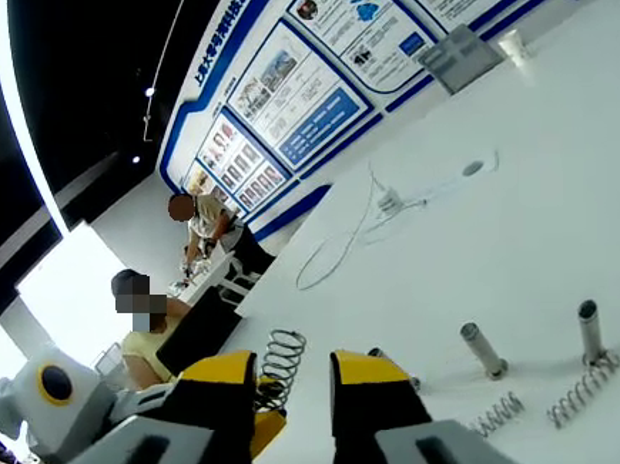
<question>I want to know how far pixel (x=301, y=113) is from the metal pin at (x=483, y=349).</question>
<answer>2.66 m.</answer>
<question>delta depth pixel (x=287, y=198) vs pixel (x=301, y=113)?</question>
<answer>0.89 m.</answer>
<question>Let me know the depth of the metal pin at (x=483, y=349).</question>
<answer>0.15 m.</answer>
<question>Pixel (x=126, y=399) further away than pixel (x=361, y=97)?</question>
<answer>No.</answer>
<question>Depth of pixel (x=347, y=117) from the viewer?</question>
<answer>2.38 m.</answer>
